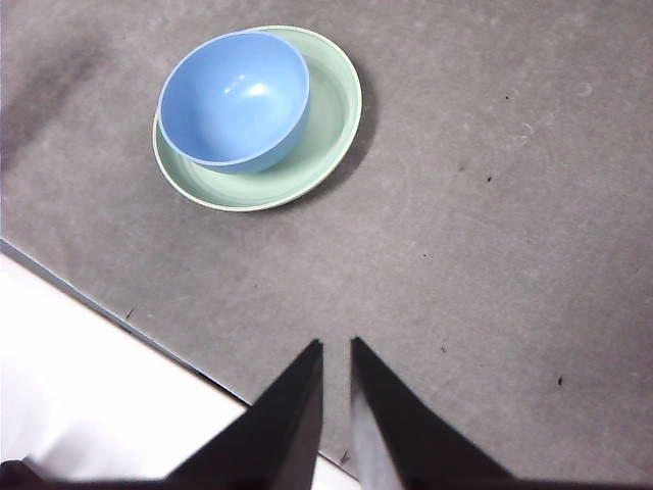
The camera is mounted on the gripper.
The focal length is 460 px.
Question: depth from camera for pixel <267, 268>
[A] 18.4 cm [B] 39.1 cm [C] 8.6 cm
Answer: B

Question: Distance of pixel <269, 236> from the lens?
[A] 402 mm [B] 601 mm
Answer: A

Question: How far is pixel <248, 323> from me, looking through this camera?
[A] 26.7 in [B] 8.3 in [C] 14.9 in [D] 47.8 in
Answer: C

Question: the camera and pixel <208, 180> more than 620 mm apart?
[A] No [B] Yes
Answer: A

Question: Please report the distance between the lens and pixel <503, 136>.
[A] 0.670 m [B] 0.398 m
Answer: B

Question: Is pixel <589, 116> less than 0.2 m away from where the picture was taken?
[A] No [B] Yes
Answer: A

